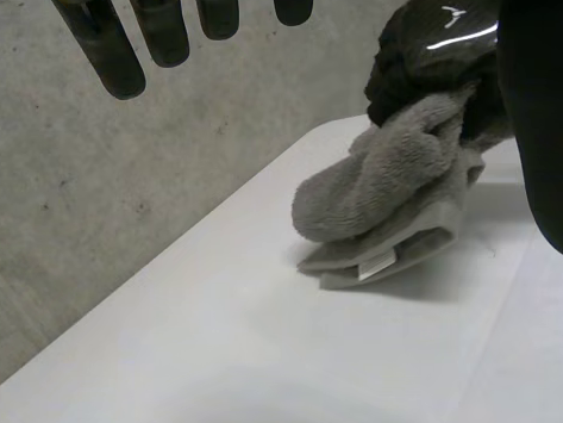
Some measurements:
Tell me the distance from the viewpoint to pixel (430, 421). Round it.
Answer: It's about 28 centimeters away.
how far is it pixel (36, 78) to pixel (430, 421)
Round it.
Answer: It's about 62 centimeters.
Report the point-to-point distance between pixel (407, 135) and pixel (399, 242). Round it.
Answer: About 9 centimeters.
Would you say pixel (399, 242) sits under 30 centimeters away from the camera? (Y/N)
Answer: N
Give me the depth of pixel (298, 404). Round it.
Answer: Depth: 34 centimeters.
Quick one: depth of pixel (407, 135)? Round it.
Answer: Its depth is about 35 centimeters.
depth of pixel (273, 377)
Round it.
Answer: 37 centimeters, roughly.
